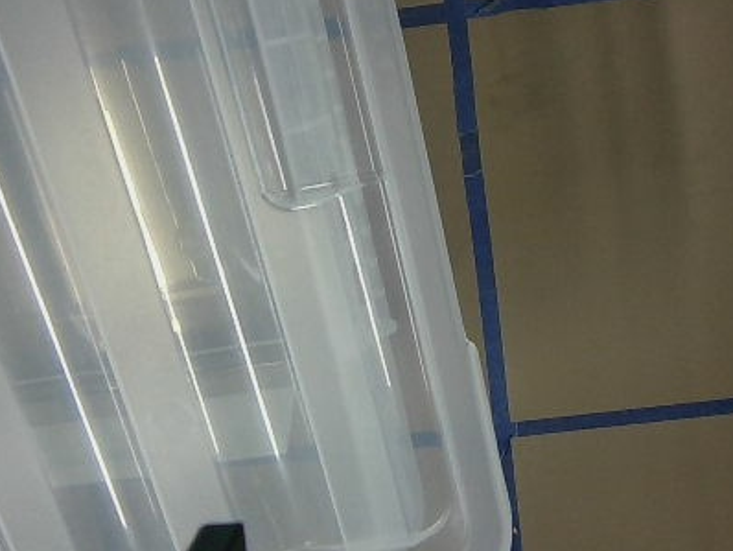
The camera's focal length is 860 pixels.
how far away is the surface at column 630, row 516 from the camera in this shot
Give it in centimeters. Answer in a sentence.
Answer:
The picture puts the surface at column 630, row 516 at a depth of 51 centimetres.
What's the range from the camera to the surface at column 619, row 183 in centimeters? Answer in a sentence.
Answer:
The depth of the surface at column 619, row 183 is 44 centimetres.
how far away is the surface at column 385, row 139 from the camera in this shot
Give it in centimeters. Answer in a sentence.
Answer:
From where the picture was taken, the surface at column 385, row 139 is about 27 centimetres away.
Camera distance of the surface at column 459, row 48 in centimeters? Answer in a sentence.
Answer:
The surface at column 459, row 48 has a depth from the camera of 42 centimetres.
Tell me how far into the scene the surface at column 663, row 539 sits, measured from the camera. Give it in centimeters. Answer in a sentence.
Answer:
The picture puts the surface at column 663, row 539 at a depth of 52 centimetres.
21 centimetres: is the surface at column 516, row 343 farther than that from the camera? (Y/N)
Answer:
Y
